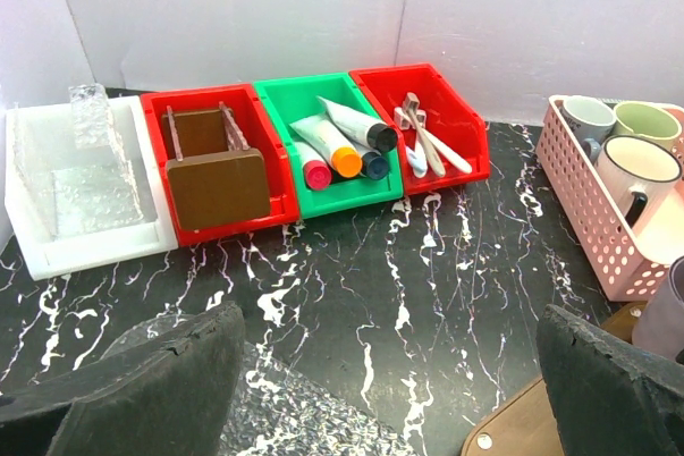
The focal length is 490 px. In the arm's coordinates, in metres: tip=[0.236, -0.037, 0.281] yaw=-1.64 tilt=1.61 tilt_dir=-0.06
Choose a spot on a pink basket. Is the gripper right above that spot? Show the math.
Pink basket: at (606, 235)
Spot straight below the gripper: below the picture
Gap right in the picture ≈ 0.260 m
Gap up in the picture ≈ 0.283 m
Picture right, in the arm's axes = (cos(yaw), sin(yaw)) = (cos(-1.64), sin(-1.64)) = (-0.069, -0.998)
Picture up, in the arm's axes = (-sin(yaw), cos(yaw)) = (0.998, -0.069)
Move = gap right * picture right + gap up * picture up = 0.260 * (-0.069, -0.998) + 0.283 * (0.998, -0.069) = (0.264, -0.279) m
New position = tip + move = (0.236, -0.037) + (0.264, -0.279) = (0.500, -0.316) m
Distance to move = sqrt(0.264^2 + (-0.279)^2) = 0.384 m
Lined up (within 0.02 m)? 0.384 >= 0.02, so no
